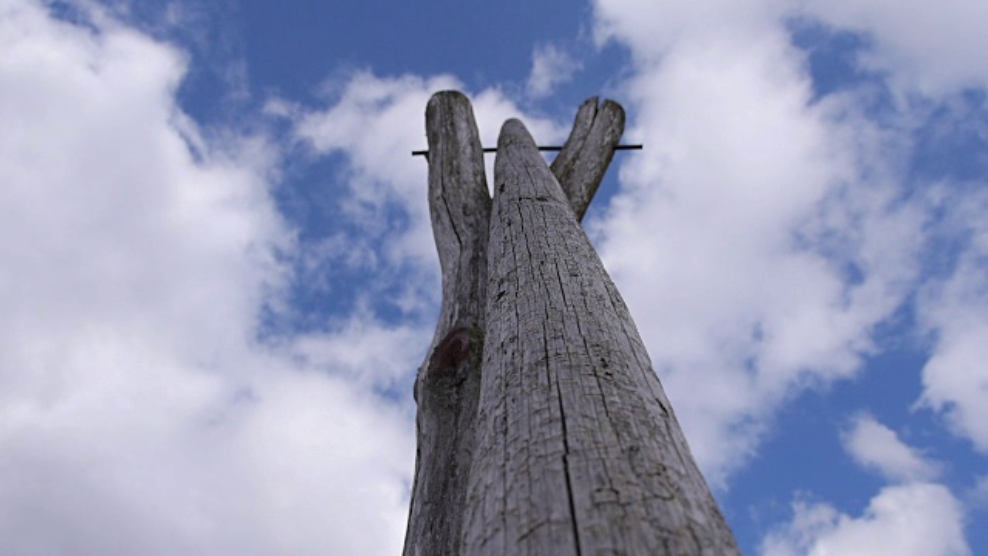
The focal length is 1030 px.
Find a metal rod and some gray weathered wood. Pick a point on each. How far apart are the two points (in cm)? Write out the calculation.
Metal rod: at (545, 149), depth ≈ 284.1 cm
Gray weathered wood: at (588, 152), depth ≈ 259.7 cm
Gap in the image plane ≈ 10.4 cm
Depth gap = 284.1 - 259.7 = 24.4 cm
Straight-line distance = √(gap in the image plane² + depth gap²) = √(10.4² + 24.4²) = 26.5 cm
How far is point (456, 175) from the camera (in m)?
2.357
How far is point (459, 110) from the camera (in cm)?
259.2
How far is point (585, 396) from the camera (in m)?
1.205
